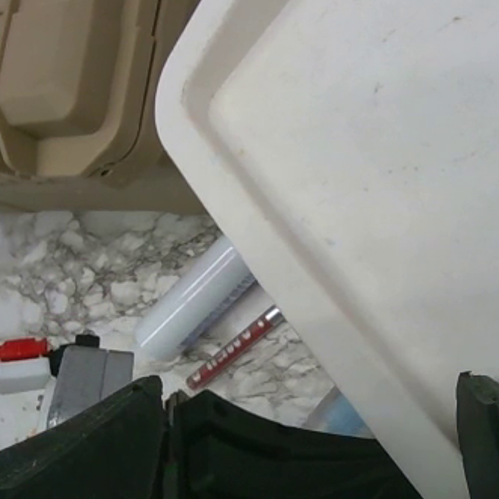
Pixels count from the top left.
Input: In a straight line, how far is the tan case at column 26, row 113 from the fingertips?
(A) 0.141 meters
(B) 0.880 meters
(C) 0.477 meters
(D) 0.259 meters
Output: D
